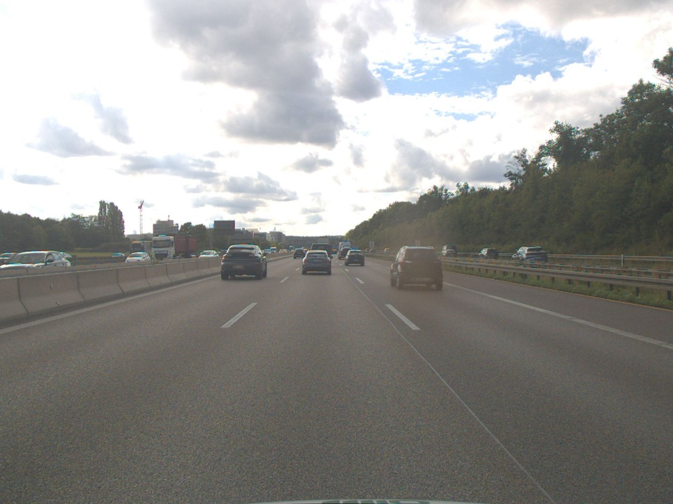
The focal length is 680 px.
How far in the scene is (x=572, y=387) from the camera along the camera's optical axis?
763 centimetres

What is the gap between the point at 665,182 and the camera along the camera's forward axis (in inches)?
2101

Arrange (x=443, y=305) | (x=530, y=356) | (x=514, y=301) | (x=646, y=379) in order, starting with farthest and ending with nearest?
(x=514, y=301)
(x=443, y=305)
(x=530, y=356)
(x=646, y=379)

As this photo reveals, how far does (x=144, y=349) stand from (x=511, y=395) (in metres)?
5.73

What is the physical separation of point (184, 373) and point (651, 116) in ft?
225

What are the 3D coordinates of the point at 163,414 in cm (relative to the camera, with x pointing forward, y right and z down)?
(633, -160, 144)

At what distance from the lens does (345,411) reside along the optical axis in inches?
254

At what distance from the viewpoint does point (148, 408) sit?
6491mm

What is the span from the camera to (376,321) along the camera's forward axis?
1442 cm

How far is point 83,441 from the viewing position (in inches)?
214

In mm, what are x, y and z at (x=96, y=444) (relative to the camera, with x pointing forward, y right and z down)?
(5346, -1886, 1442)

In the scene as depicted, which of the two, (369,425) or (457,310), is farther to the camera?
(457,310)

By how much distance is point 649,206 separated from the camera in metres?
56.5

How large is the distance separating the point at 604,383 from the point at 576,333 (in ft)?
16.1

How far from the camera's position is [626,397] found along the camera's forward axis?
7187mm

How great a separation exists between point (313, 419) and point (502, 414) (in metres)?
1.77

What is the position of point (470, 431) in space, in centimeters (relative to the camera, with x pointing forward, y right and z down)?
(572, 113, 145)

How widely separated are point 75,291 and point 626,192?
183ft

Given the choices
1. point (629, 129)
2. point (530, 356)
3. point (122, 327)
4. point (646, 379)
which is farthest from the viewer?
point (629, 129)

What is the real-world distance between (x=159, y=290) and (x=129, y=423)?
1899 cm

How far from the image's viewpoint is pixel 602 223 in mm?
63120

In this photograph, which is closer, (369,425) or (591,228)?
(369,425)
